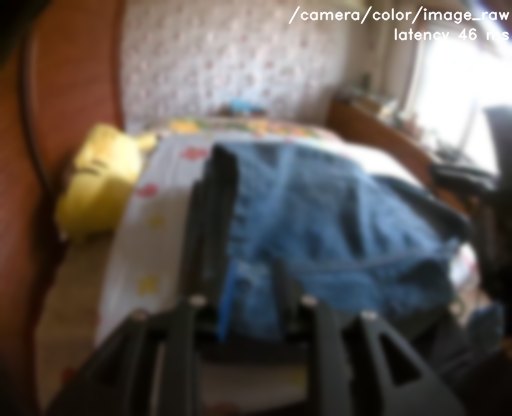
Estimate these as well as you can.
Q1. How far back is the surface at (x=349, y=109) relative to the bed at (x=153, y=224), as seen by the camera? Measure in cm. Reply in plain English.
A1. The front-to-back separation from the bed at (x=153, y=224) back to the surface at (x=349, y=109) is 148.6 cm.

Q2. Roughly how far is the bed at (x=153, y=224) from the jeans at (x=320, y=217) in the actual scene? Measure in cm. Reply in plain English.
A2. A straight line from the bed at (x=153, y=224) to the jeans at (x=320, y=217) would be 18.5 cm long.

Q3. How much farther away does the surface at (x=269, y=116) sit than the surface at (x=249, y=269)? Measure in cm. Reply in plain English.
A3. The additional distance from the camera to the surface at (x=269, y=116), beyond the surface at (x=249, y=269), is 181.9 cm.

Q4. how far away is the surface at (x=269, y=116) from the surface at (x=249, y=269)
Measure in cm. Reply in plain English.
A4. The surface at (x=249, y=269) and the surface at (x=269, y=116) are 213.0 cm apart.

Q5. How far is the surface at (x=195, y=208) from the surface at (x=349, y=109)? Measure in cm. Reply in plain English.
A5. The 3D distance between the surface at (x=195, y=208) and the surface at (x=349, y=109) comes to 211.9 cm.

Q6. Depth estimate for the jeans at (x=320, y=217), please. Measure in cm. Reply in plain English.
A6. The z-distance from the camera to the jeans at (x=320, y=217) is 20.0 cm.

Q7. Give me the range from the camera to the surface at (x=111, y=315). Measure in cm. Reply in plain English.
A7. Seen from the camera, the surface at (x=111, y=315) lies at a depth of 12.2 cm.

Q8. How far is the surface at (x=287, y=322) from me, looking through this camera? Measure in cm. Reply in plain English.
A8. Relative to the camera, the surface at (x=287, y=322) sits at a depth of 6.8 cm.

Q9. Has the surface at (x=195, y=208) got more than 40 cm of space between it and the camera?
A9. No.

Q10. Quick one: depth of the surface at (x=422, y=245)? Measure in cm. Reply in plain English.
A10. In camera coordinates, the surface at (x=422, y=245) has a depth of 18.8 cm.

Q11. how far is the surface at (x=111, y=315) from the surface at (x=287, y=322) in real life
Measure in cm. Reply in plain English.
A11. In the real scene, the surface at (x=287, y=322) and the surface at (x=111, y=315) are separated by 15.6 cm, point to point.

